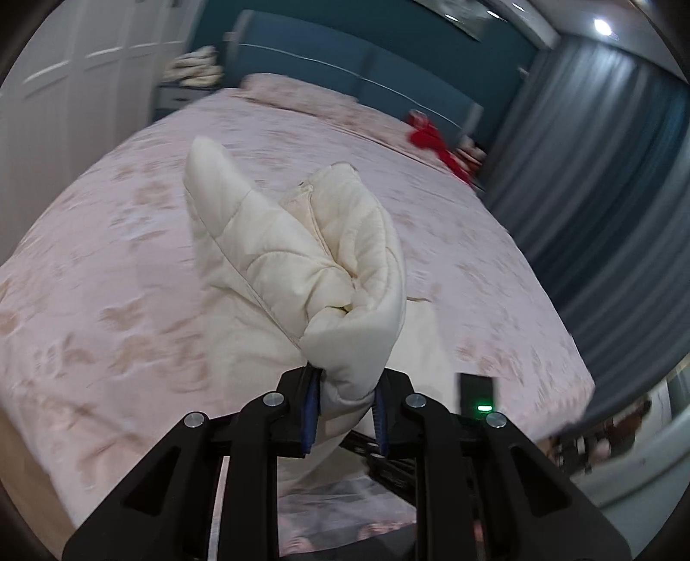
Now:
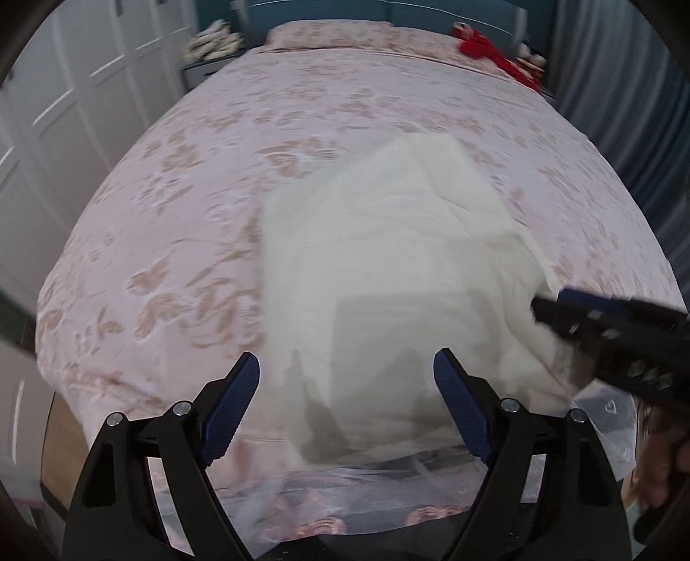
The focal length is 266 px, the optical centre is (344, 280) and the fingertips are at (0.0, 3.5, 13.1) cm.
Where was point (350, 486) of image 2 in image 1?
[309, 510]
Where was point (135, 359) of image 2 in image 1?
[111, 394]
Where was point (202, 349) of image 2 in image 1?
[182, 394]
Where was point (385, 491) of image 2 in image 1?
[338, 513]
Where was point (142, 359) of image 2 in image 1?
[119, 396]
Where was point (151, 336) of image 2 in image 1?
[128, 375]
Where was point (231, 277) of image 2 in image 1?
[205, 334]
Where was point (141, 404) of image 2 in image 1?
[120, 438]
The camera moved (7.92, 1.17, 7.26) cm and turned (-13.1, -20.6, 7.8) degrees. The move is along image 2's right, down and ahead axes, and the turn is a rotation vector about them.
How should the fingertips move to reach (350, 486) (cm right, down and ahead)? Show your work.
Same point in image 1: (309, 510)
Lens distortion: noticeable, but triangulation still works here
With the camera's turn undone = (309, 510) rotated by (13.1, 20.6, -7.8) degrees = (429, 422)
Disparity in x = 429 − 350 = 79 px
Pixels from centre = 429 − 344 = 85 px
Depth = (focal length × move right − pixels from centre × move ahead) / disparity = (266 × 7.92 − 85 × 7.26) / 79 = (2106.72 − 617.1) / 79 = 1489.62 / 79 = 18.9 cm
Right of the camera ≈ 0.5 cm
Down from the camera ≈ 18.8 cm
Offset = (right, down, depth) − fingertips = (0.5, 18.8, 18.9) − (0.0, 3.5, 13.1) = (0.5, 15.3, 5.8) cm
Between the fingers? no
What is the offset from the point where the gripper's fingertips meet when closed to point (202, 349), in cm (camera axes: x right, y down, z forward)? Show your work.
Same point in image 1: (182, 394)
Lens distortion: too large to triangulate
Depth by eye ≈ 24.4 cm
Right of the camera ≈ -14.9 cm
Down from the camera ≈ 7.2 cm
Offset = (right, down, depth) − fingertips = (-14.9, 7.2, 24.4) − (0.0, 3.5, 13.1) = (-14.9, 3.7, 11.3) cm
Between the fingers? no
